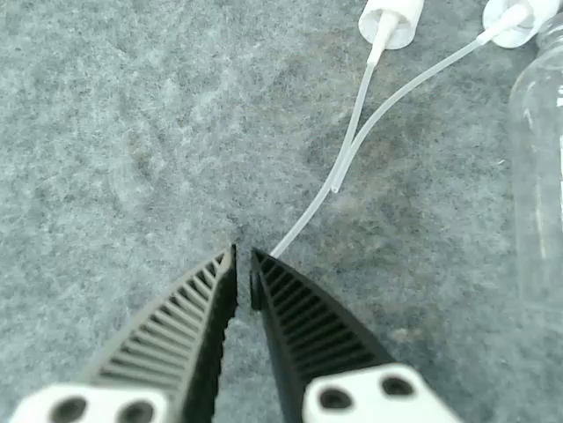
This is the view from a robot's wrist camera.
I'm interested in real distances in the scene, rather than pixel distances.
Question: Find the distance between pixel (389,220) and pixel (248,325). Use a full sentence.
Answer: A straight line from pixel (389,220) to pixel (248,325) would be 6.4 cm long.

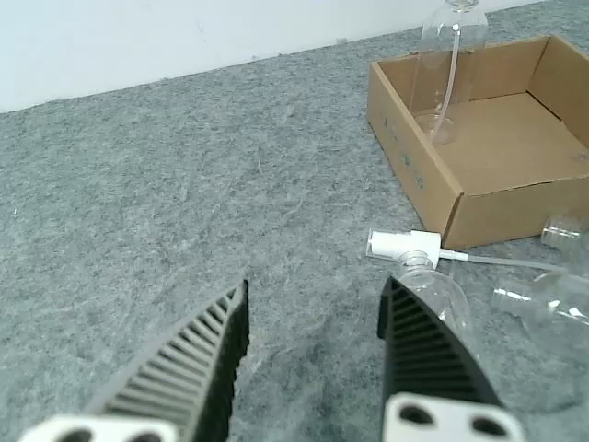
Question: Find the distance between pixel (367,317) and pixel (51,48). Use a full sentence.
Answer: A straight line from pixel (367,317) to pixel (51,48) would be 41.9 cm long.

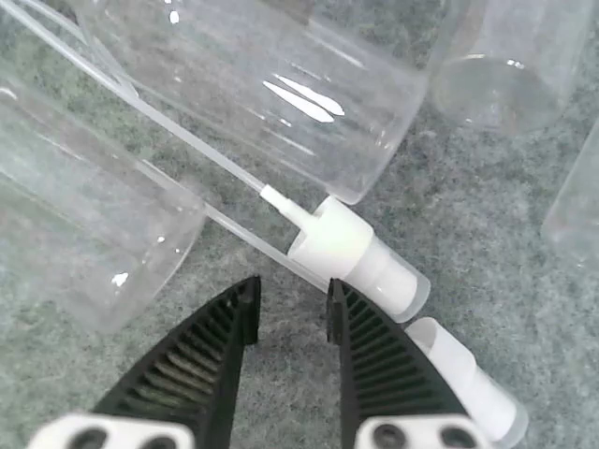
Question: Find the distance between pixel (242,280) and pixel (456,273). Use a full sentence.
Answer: A straight line from pixel (242,280) to pixel (456,273) would be 7.2 cm long.

